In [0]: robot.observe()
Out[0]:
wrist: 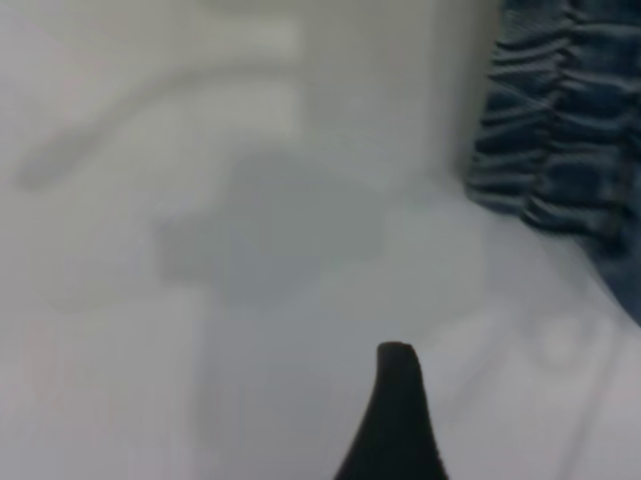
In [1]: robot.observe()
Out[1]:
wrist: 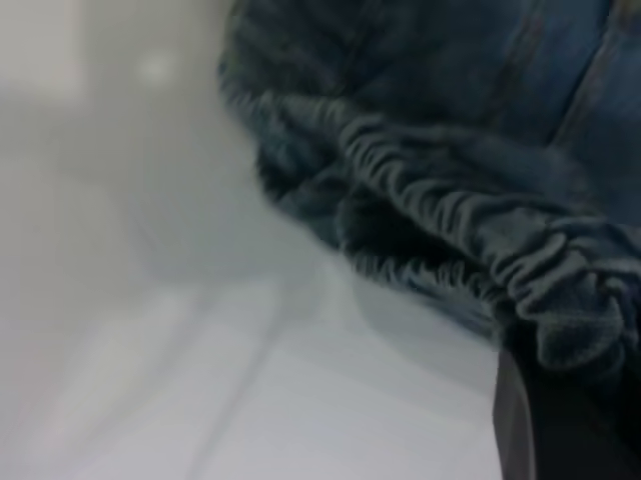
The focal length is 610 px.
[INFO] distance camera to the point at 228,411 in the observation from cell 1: 323 millimetres.
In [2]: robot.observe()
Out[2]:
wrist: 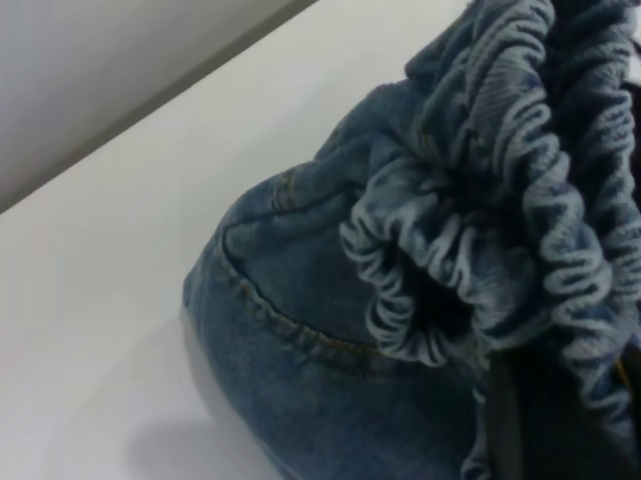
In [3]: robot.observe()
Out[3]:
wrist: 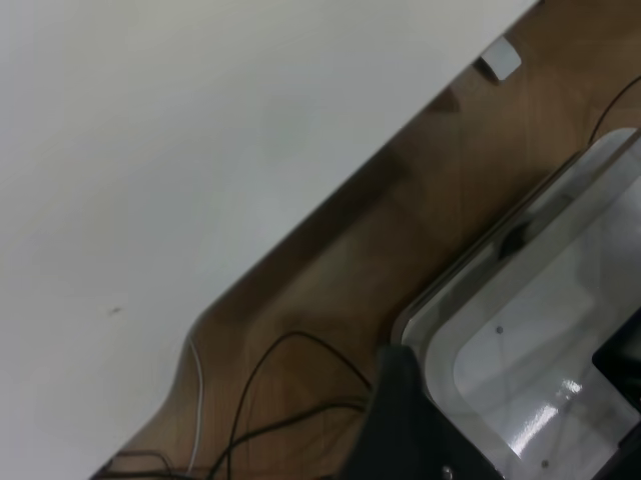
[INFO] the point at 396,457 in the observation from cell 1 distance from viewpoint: 333 millimetres.
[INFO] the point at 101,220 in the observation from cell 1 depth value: 285 millimetres.
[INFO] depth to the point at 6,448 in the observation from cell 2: 370 millimetres.
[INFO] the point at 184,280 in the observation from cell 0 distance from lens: 273 millimetres.
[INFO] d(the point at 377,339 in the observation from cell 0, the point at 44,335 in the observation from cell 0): 149 millimetres.
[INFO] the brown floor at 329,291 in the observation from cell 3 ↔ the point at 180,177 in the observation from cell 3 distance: 216 millimetres.
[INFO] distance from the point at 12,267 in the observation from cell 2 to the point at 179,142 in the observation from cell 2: 153 millimetres.
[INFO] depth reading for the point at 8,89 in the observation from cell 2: 503 millimetres.
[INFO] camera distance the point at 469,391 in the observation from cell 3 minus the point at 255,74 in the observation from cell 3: 172 millimetres.
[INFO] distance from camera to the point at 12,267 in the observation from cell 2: 422 millimetres.
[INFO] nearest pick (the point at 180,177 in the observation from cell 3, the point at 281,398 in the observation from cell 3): The point at 180,177 in the observation from cell 3.
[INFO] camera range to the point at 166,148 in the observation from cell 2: 485 millimetres.
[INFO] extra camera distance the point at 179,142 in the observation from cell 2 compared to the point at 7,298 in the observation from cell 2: 78 millimetres.
